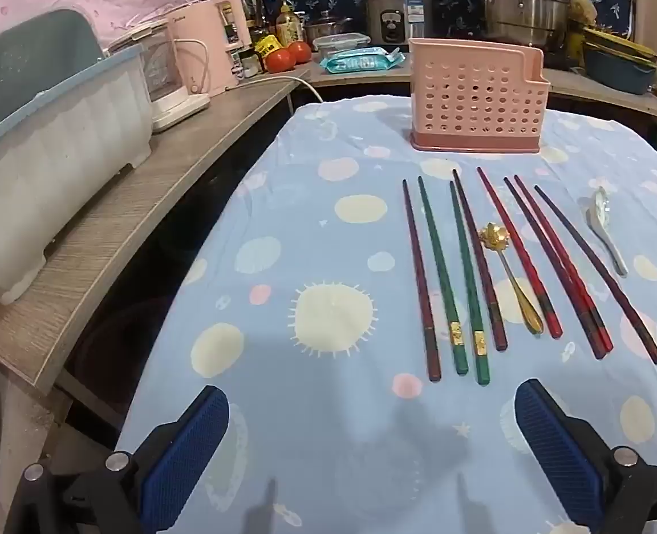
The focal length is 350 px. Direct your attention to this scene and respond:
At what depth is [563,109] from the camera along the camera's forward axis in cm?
68.4

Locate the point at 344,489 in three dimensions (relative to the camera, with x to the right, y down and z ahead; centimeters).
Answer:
(0.6, 12.6, 17.0)

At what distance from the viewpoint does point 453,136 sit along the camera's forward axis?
0.414 m

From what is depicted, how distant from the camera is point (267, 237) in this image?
344 mm

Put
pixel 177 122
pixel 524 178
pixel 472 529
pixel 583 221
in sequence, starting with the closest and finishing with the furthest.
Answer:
pixel 472 529, pixel 583 221, pixel 524 178, pixel 177 122

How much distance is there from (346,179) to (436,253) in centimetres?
15.4

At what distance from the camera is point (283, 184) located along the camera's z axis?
0.410m

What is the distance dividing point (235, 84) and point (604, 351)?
0.853 meters

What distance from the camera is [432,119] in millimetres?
405

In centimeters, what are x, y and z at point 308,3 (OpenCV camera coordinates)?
(-11.2, -102.8, 108.6)

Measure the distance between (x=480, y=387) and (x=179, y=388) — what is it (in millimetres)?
215

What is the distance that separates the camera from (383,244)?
1.021ft

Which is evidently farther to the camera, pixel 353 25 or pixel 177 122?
pixel 353 25

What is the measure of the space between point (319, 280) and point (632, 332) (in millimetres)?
266

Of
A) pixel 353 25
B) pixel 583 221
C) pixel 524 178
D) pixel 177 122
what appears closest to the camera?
pixel 583 221

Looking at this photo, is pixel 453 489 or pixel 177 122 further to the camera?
pixel 177 122

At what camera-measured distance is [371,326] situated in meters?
0.250

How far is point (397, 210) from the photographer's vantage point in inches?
13.50

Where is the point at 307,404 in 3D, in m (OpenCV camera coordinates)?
(-0.015, 0.088, 0.214)

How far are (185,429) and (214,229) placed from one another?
0.322 meters

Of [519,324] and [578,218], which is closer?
[519,324]

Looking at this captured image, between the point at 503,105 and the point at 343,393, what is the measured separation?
39.0 cm

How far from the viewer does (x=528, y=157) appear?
1.297ft
